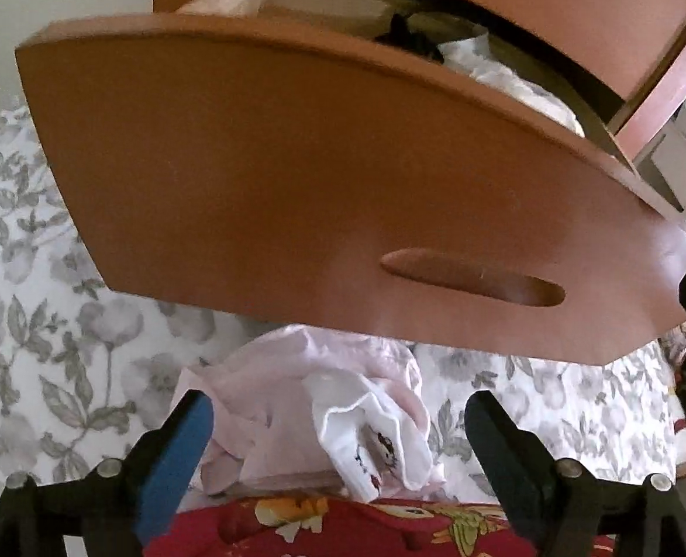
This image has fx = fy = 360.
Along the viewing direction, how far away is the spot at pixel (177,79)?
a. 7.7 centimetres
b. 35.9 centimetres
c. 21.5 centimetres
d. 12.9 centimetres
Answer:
a
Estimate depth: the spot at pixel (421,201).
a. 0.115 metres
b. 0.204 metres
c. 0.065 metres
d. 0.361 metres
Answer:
a
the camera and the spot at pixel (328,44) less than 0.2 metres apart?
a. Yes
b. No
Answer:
a
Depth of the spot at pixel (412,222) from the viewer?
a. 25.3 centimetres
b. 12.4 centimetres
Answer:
b
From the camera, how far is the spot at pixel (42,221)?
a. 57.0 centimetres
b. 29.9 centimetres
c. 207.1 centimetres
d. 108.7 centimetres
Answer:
b
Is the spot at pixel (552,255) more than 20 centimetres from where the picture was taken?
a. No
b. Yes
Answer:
a
